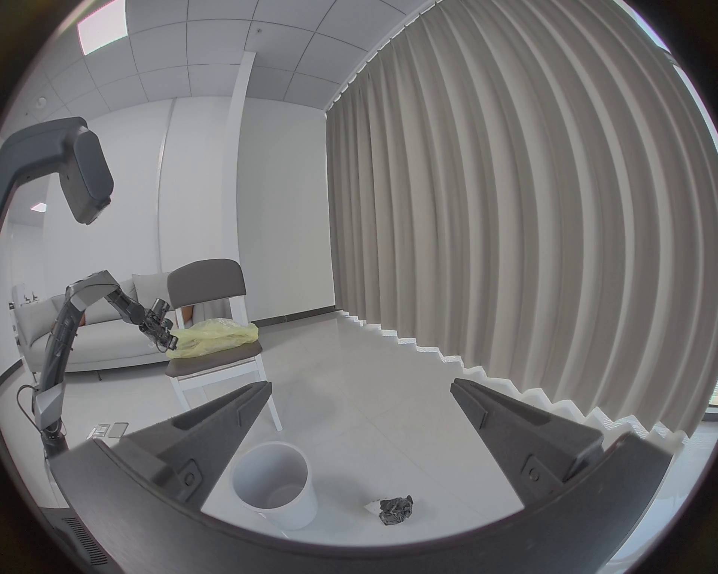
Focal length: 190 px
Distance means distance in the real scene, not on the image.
Input: Please determine how far apart the point at (x=191, y=241) and the point at (x=524, y=326) are.
Output: About 280.5 centimeters
Input: how about the point at (x=376, y=327), is it farther than 80 centimeters from the camera
Output: Yep
Input: Camera distance of the point at (x=328, y=260)?
Output: About 251.2 centimeters
Input: Say the depth of the point at (x=406, y=132).
Output: About 116.8 centimeters
Input: Tell me the distance from the viewpoint to the point at (x=191, y=241).
Output: About 161.8 centimeters
Input: distance from camera to the point at (x=299, y=443)?
Output: About 68.0 centimeters
Input: At what distance from the camera does the point at (x=423, y=158) appear?
Output: About 117.5 centimeters
